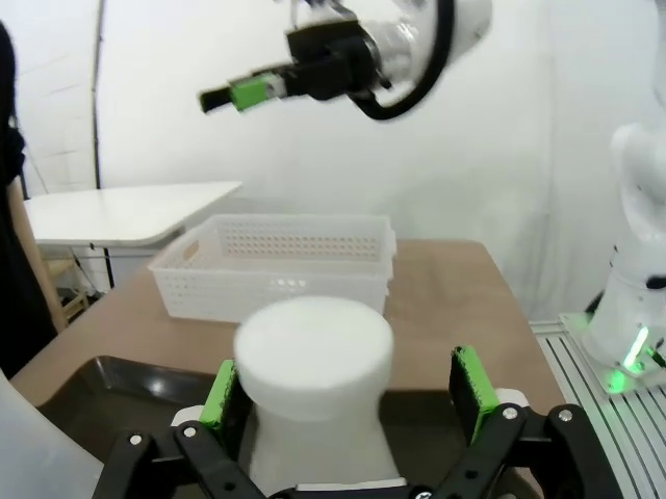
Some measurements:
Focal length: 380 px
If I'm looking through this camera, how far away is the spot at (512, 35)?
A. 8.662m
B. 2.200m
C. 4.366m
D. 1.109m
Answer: D
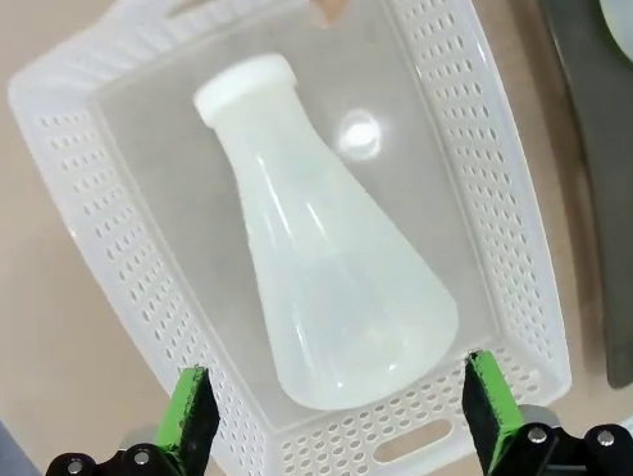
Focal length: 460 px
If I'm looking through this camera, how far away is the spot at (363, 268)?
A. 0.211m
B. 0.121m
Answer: A
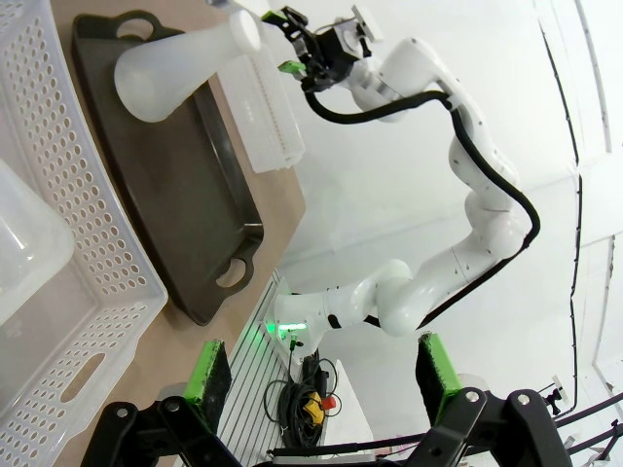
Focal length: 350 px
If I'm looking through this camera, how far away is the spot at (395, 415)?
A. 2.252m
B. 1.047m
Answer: A
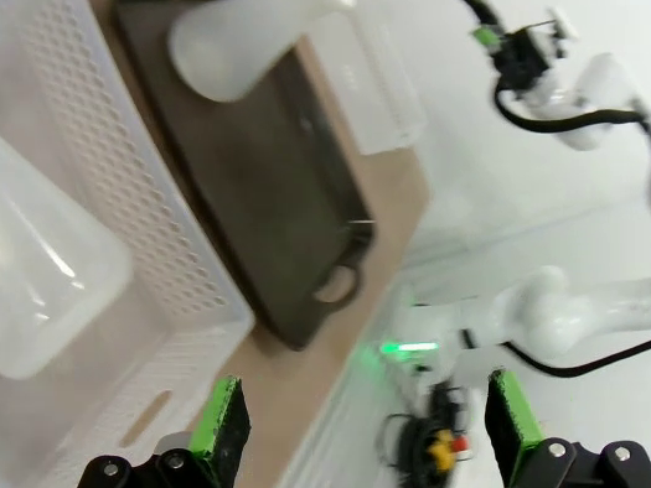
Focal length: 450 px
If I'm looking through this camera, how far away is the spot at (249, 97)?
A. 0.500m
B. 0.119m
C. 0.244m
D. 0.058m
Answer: A
